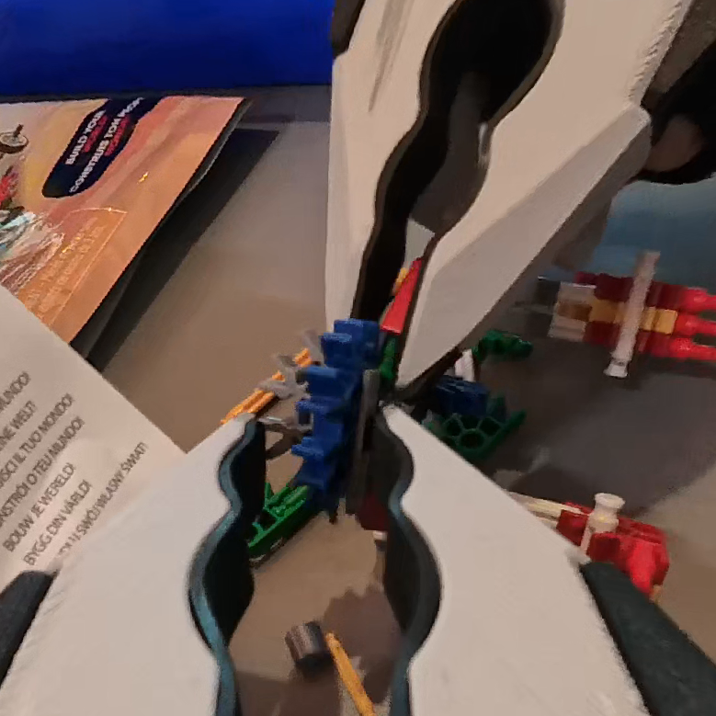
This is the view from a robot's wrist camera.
Range to the short yellow rod at pixel (353,678) in inches? Number only.
6.7
Find the depth of point (437,362). [inches] Number only.
5.8
What's the distance from my viewpoint to the small grey cylinder at pixel (305,645) in inches? Number only.
6.8
If I'm looking through this camera, how far away is point (603,508) in inches? Number only.
6.7
Is point (138,182) or is point (172,46) the farther one from the camera?
point (172,46)
which of point (5,278) and the colourful booklet at pixel (59,187) does the camera see from farther away
colourful booklet at pixel (59,187)
From the camera's viewpoint, is point (104,269) closer in than point (427,509)? (yes/no)
no
How far are the colourful booklet at pixel (59,187) and the short yellow rod at pixel (353,678) from each other in inches? Number only.
9.9
